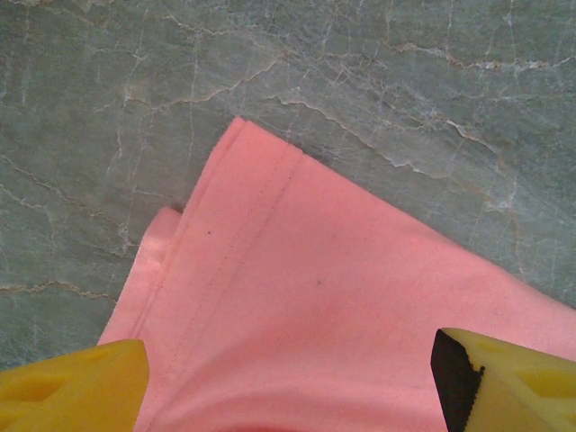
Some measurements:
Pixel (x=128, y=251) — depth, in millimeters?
144 millimeters
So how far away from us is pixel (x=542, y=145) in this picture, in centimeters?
13.5 centimeters
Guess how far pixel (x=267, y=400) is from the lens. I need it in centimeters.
14.7 centimeters
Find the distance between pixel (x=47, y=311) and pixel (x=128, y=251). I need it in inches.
1.8 inches
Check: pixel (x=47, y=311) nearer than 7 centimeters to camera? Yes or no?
no
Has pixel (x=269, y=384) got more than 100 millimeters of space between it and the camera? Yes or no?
yes
